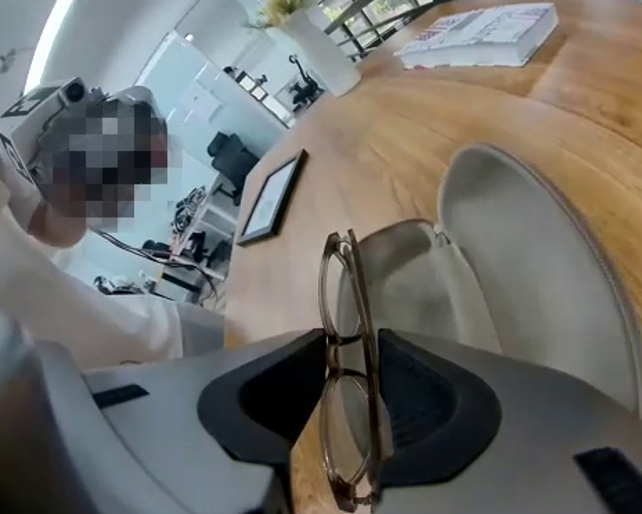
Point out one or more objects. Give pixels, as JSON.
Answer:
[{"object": "grey glasses case", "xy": [534, 265]}]

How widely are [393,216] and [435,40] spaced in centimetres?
33.9

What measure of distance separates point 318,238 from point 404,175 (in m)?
0.14

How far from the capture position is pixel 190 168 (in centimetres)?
259.0

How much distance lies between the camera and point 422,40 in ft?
0.77

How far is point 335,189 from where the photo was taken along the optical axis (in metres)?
0.30

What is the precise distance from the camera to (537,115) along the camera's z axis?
0.339 ft

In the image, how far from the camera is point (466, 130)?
16.3 centimetres

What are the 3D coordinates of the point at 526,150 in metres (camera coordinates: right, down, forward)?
(0.174, -0.087, 0.111)

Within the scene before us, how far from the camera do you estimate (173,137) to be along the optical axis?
2299 mm

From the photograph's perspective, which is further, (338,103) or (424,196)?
(338,103)

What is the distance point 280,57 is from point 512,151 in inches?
200.43

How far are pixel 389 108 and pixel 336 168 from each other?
138mm

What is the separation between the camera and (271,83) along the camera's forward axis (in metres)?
3.56

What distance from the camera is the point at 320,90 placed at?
330.5 centimetres

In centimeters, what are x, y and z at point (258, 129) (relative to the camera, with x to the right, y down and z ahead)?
(-83.6, -153.7, 231.3)

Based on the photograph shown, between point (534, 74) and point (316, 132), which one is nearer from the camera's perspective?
point (534, 74)

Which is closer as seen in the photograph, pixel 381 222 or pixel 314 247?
pixel 381 222
